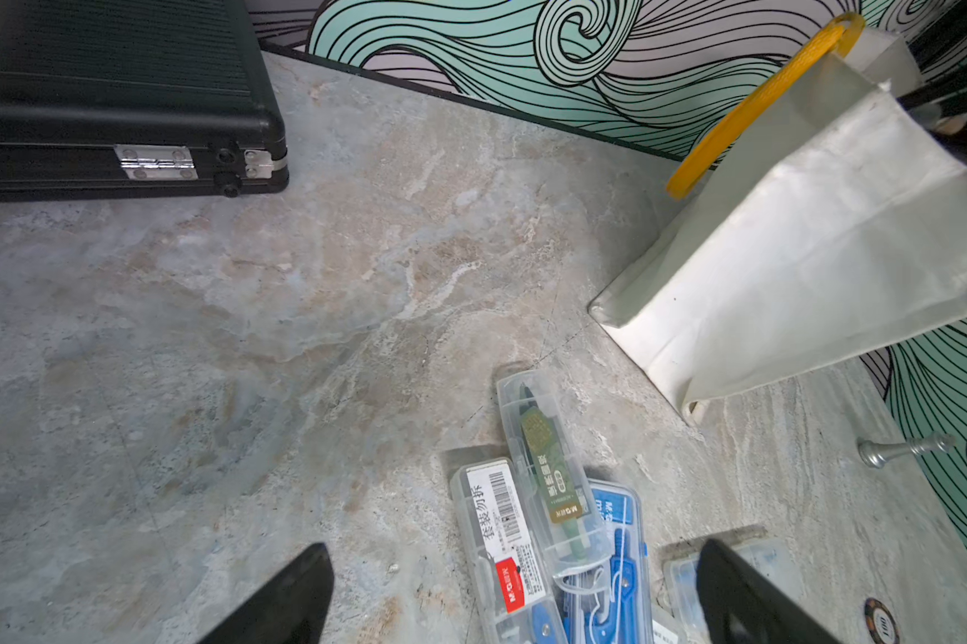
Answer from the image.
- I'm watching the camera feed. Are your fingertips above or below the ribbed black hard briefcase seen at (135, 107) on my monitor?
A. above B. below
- B. below
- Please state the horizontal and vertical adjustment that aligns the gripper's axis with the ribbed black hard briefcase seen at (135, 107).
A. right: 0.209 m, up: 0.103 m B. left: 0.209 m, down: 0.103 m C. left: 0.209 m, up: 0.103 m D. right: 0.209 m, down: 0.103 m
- C. left: 0.209 m, up: 0.103 m
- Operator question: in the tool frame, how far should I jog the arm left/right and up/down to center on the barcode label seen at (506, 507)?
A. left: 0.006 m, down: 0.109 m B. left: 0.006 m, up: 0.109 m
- A. left: 0.006 m, down: 0.109 m
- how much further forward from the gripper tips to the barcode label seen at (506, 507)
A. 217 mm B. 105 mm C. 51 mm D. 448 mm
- B. 105 mm
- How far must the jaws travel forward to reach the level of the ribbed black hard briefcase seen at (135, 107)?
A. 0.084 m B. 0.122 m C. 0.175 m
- C. 0.175 m
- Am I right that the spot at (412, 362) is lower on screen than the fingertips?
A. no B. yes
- A. no
